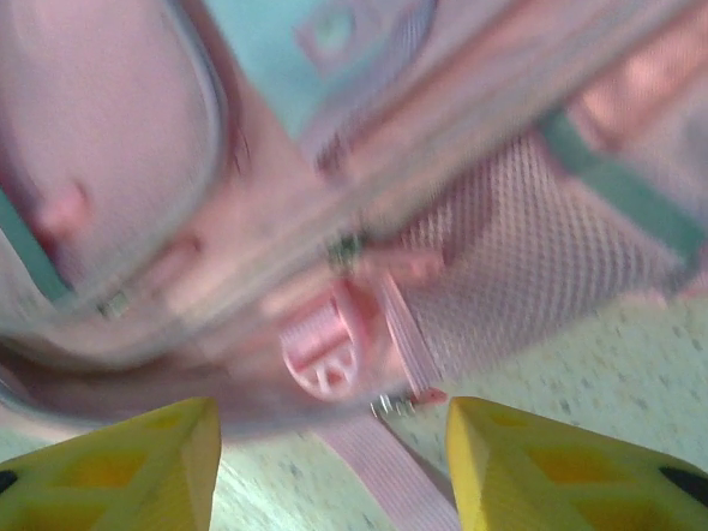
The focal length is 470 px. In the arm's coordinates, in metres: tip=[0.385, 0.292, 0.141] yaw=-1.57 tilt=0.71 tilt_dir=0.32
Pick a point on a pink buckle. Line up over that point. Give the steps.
Pink buckle: pixel (322, 351)
Going straight down, the gripper lands at: (390, 388)
Gap right in the picture ≈ -0.023 m
Gap up in the picture ≈ 0.014 m
Picture right, in the arm's axes = (cos(yaw), sin(yaw)) = (cos(-1.57), sin(-1.57)) = (0.001, -1.000)
Picture up, in the arm's axes = (-sin(yaw), cos(yaw)) = (1.000, 0.001)
Move = gap right × picture right + gap up × picture up = -0.023 × (0.001, -1.000) + 0.014 × (1.000, 0.001) = (0.014, 0.023) m
Goal = tip + move = (0.385, 0.292) + (0.014, 0.023) = (0.399, 0.315) m
Distance to move = √(0.014² + 0.023²) = 0.027 m
Lined up before the move (within 0.02 m)? 0.027 ≥ 0.02, so no
